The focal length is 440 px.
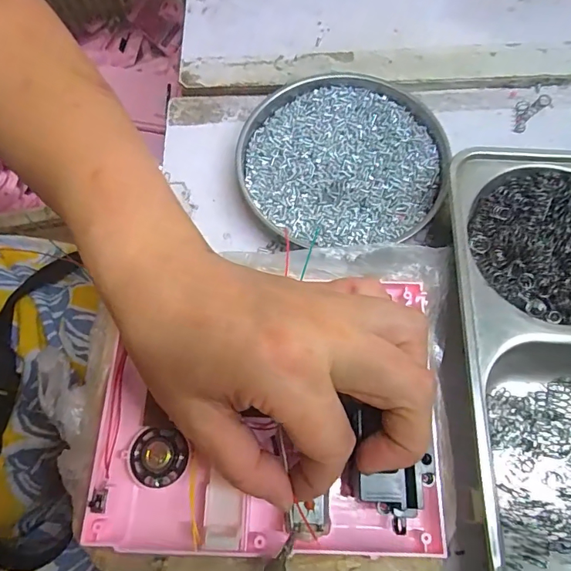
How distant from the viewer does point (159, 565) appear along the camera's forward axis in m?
0.194

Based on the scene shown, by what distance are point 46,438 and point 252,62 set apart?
309 millimetres

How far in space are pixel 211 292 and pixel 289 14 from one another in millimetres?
293

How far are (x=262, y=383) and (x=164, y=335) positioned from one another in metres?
0.043

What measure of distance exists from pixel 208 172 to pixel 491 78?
220mm

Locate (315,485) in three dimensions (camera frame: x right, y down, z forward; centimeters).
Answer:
(1.2, 8.0, 17.6)

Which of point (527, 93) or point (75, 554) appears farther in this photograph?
point (527, 93)

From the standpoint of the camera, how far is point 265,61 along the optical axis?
13.26 inches

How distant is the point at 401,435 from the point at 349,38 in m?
0.308

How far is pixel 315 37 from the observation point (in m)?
0.344

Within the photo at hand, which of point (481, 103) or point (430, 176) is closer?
point (430, 176)

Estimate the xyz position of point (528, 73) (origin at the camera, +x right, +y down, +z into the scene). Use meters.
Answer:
(0.181, -0.158, 0.327)

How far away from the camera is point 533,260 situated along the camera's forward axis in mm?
242

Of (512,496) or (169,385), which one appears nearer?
(169,385)

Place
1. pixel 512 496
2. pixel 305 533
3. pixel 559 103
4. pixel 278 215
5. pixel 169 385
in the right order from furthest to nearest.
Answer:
pixel 559 103 → pixel 278 215 → pixel 512 496 → pixel 305 533 → pixel 169 385

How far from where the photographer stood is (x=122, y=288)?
17.9 centimetres

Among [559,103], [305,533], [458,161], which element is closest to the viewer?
[305,533]

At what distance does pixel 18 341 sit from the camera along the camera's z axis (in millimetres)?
310

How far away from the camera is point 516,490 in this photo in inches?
8.93

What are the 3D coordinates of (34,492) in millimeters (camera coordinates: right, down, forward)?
(-166, 137, 290)

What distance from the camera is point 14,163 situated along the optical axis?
0.251m

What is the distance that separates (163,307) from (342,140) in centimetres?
19.6

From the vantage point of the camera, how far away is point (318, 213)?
11.53 inches
